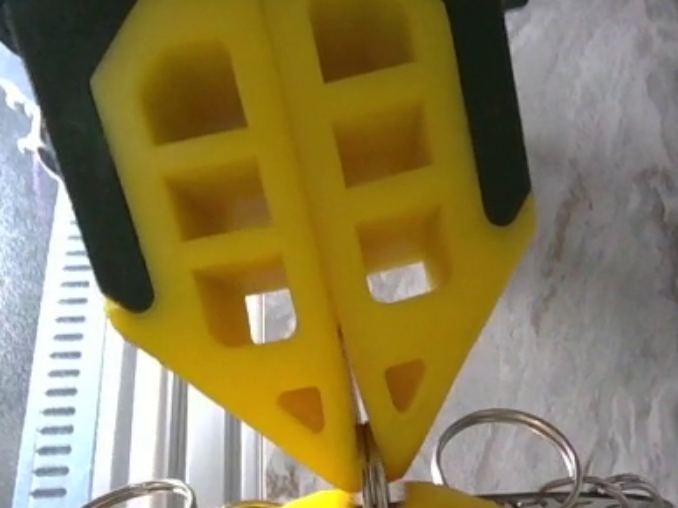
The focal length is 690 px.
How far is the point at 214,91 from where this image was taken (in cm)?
8.0

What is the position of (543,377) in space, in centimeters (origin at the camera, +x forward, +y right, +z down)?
(40.1, 12.2, 7.4)

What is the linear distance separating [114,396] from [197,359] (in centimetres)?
33.8

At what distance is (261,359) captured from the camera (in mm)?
79

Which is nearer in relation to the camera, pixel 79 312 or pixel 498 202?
pixel 498 202

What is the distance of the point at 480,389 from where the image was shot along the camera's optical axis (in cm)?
39.7

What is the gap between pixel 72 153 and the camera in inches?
2.93

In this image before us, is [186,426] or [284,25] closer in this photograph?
[284,25]

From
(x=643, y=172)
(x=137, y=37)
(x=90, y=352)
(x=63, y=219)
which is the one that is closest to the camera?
(x=137, y=37)

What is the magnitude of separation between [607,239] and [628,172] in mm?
59

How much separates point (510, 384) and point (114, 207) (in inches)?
14.01

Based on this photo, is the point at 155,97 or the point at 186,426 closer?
the point at 155,97

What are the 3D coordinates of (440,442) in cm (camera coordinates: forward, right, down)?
(36.2, 5.4, 10.1)

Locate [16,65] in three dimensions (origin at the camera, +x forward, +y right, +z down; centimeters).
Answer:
(49.0, -22.6, -13.2)

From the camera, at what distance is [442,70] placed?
0.242ft

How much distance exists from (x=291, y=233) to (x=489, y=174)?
2.3 centimetres

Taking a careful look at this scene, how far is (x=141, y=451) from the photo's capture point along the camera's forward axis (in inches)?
14.87

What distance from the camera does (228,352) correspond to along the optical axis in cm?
7.9

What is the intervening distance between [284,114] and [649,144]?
471 millimetres

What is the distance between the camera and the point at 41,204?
0.445 m

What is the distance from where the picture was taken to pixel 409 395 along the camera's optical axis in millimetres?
82

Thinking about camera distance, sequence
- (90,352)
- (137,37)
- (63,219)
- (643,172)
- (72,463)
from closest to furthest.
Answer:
(137,37), (72,463), (90,352), (63,219), (643,172)
